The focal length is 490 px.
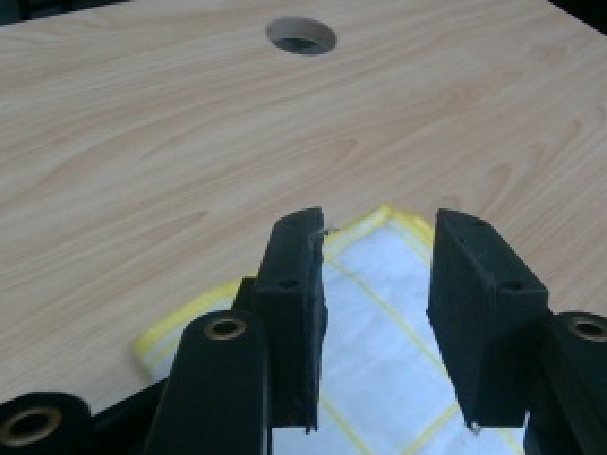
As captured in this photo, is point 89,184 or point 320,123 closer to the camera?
point 89,184

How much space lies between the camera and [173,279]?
0.212 meters

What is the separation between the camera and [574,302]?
0.228 m

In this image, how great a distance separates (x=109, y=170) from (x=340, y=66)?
0.544ft

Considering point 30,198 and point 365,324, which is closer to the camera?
point 365,324

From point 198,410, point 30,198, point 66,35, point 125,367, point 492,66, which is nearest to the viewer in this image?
point 198,410

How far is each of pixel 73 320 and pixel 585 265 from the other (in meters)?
0.240

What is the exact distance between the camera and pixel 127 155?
256 millimetres

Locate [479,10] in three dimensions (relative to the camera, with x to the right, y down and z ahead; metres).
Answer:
(0.148, -0.183, 0.407)

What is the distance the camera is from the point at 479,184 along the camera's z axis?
272mm

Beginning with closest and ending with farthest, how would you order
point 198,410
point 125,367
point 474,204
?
point 198,410 < point 125,367 < point 474,204

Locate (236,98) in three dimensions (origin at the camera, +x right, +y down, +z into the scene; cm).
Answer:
(-3.9, -7.6, 29.4)

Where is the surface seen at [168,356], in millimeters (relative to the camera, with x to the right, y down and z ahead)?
(-51, 49, 190)

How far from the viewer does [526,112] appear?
0.323 metres

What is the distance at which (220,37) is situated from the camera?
33.3 cm

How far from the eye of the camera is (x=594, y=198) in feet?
0.911

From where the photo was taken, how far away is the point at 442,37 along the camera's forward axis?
37.1cm

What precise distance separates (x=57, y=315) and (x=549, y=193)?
25.5cm

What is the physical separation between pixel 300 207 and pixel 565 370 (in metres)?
0.189

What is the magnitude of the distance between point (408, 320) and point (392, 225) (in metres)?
0.053

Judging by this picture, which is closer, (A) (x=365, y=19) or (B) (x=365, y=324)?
(B) (x=365, y=324)

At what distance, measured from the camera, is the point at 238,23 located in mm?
347

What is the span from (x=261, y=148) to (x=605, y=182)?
0.208 meters
